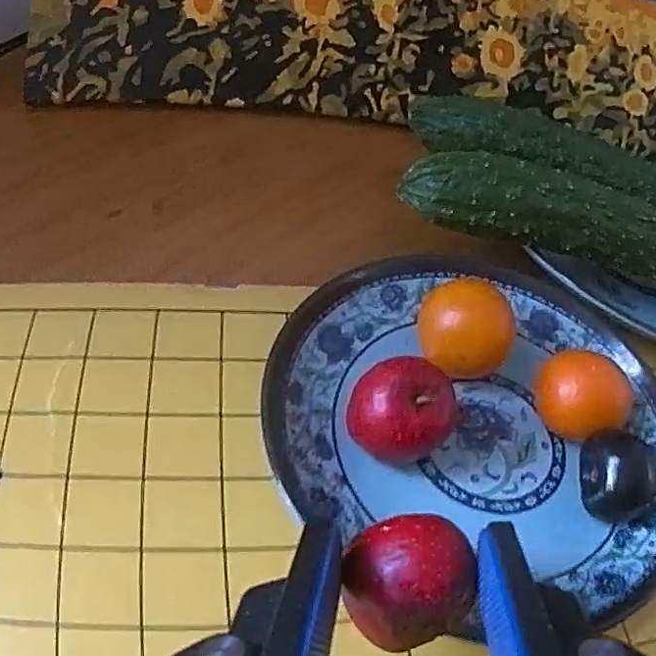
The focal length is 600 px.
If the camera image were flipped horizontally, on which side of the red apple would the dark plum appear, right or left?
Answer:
left
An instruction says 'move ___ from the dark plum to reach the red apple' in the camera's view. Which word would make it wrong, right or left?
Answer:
right
